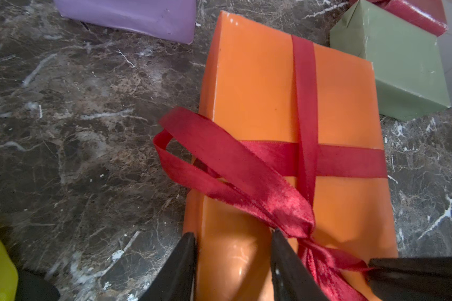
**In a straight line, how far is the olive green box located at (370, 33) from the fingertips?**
31.8 cm.

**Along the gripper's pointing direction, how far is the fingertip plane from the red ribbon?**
1.4 cm.

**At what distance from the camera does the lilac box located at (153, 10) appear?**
18.3 cm.

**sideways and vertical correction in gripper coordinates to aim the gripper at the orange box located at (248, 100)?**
1.1 cm right, 6.0 cm up.

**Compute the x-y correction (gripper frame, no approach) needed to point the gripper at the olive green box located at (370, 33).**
19.7 cm right, 10.4 cm up.

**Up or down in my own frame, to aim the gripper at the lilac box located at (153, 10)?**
Up.

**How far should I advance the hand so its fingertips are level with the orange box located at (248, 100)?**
4.8 cm.

